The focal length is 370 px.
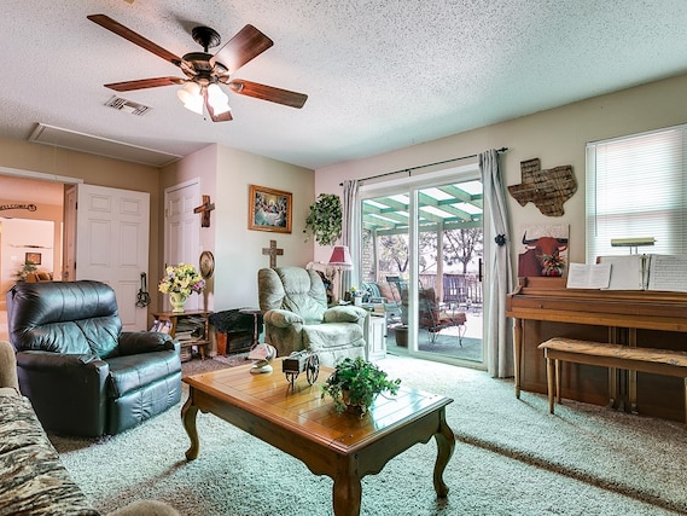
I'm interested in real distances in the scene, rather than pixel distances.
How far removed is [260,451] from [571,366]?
2.56m

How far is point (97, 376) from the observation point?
226 centimetres

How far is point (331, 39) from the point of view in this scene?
248 centimetres

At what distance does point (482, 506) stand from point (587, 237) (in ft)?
8.33

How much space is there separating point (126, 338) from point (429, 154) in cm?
363

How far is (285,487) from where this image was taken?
1.85 m

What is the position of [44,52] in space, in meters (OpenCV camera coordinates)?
(-2.11, -1.45, 2.67)

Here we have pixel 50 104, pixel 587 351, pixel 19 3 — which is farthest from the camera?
pixel 50 104

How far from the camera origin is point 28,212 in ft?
26.1

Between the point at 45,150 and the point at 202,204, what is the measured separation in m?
2.07

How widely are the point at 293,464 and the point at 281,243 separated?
360cm

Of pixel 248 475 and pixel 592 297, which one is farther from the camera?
pixel 592 297

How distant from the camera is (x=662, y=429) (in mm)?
2482

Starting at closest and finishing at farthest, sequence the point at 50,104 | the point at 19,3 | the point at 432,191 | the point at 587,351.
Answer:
the point at 19,3 → the point at 587,351 → the point at 50,104 → the point at 432,191

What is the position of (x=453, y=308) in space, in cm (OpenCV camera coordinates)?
(132, 61, 448)

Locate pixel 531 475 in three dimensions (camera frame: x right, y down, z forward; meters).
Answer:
(1.00, 1.15, 1.97)

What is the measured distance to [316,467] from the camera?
56.1 inches

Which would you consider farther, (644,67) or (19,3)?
(644,67)

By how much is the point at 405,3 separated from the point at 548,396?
2976 millimetres

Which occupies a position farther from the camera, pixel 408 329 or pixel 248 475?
pixel 408 329

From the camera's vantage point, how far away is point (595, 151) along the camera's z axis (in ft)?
10.8

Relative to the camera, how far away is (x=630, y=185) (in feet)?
10.2

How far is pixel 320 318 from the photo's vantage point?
172 inches
